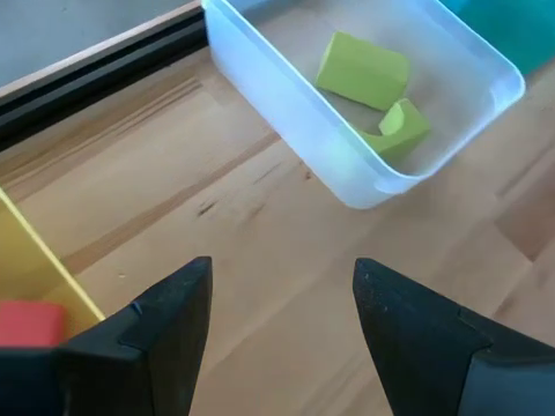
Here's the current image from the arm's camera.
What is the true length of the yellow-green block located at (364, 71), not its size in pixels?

2.4 inches

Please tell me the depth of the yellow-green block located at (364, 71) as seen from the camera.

10.4 inches

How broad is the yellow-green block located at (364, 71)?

1.6 inches

